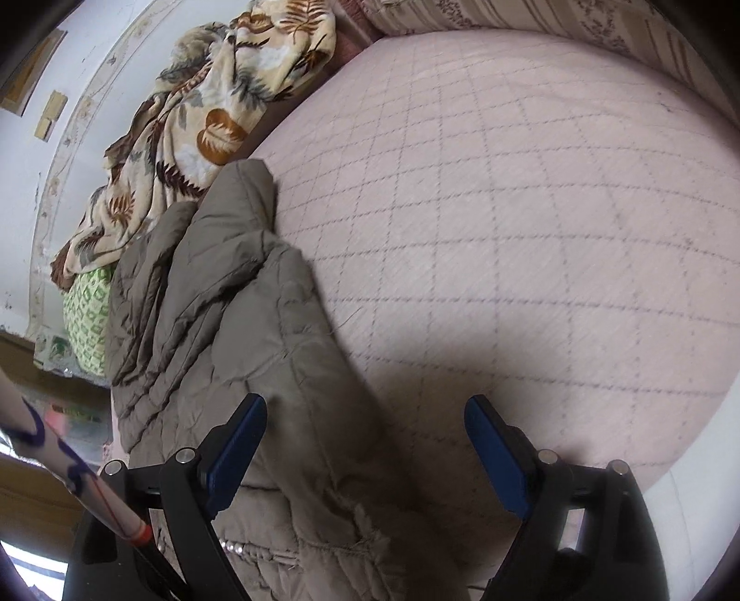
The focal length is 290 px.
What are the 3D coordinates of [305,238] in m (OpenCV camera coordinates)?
(-0.053, -0.071, 0.238)

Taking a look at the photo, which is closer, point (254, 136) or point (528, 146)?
point (528, 146)

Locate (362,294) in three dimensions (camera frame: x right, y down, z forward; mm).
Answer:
(-2, -15, 177)

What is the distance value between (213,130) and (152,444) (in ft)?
1.835

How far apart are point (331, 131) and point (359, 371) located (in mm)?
289

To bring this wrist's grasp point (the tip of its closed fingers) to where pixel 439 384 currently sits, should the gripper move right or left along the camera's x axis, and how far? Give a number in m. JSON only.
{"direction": "right", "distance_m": 0.034}

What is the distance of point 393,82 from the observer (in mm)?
259

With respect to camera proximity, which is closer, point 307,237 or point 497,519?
point 497,519

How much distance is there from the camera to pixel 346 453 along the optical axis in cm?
10.5

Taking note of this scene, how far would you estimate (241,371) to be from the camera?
0.155m

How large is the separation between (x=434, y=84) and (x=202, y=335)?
0.334m

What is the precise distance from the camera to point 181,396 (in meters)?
0.228

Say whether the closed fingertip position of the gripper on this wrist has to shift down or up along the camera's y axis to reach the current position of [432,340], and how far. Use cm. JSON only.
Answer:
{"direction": "up", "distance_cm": 2.6}

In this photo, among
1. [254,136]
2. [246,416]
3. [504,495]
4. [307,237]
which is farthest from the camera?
[254,136]

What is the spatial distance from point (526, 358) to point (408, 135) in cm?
20.2

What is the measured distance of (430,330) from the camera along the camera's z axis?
0.141 m

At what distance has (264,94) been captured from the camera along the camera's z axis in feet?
1.251

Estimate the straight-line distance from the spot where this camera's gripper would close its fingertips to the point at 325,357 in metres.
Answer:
0.029

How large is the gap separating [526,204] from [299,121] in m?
0.411

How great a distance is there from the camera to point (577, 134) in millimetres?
112

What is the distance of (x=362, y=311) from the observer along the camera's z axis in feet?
0.564

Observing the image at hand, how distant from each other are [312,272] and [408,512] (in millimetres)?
177

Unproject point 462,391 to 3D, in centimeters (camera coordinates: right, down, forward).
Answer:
(4.4, 3.4, 12.3)

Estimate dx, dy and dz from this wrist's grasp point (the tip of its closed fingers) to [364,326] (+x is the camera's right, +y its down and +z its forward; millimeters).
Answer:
(-2, -32, 39)

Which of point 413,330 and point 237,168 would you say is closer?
point 413,330

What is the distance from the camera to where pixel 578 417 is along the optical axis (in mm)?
88

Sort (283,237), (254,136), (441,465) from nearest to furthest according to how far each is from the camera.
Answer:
(441,465)
(283,237)
(254,136)
